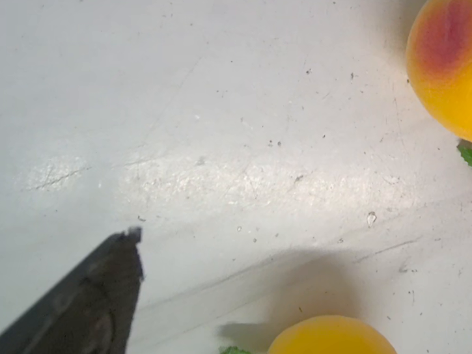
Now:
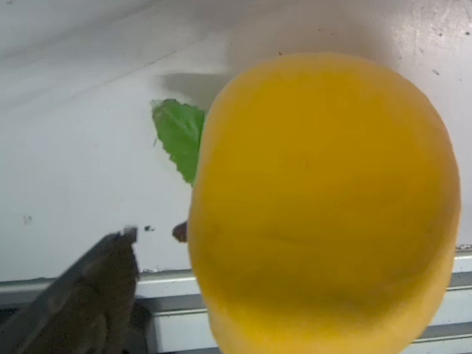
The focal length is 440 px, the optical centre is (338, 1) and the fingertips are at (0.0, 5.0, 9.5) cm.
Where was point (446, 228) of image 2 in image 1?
out of view
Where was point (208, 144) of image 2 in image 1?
out of view
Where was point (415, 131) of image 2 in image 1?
out of view
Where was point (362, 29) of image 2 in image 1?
[350, 291]
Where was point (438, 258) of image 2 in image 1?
out of view
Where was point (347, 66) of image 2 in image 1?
[347, 326]
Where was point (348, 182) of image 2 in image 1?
out of view
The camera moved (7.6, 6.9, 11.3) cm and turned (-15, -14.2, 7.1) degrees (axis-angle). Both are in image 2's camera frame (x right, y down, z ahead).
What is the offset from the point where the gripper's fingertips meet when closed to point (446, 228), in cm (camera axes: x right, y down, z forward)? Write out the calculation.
In image 1: out of view, so can't triangulate
Depth ≈ 10.0 cm
Right of the camera ≈ 2.4 cm
Down from the camera ≈ 4.8 cm
Offset = (right, down, depth) - fingertips = (2.4, 4.8, 10.0) - (0.0, 5.0, 9.5) = (2.4, -0.2, 0.5) cm
Would closing now pinch that exact spot? maybe
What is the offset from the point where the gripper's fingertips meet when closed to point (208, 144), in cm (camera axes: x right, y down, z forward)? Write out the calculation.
In image 1: out of view, so can't triangulate
Depth ≈ 10.7 cm
Right of the camera ≈ -3.2 cm
Down from the camera ≈ 3.3 cm
Offset = (right, down, depth) - fingertips = (-3.2, 3.3, 10.7) - (0.0, 5.0, 9.5) = (-3.2, -1.7, 1.2) cm
Would closing now pinch that exact spot? no
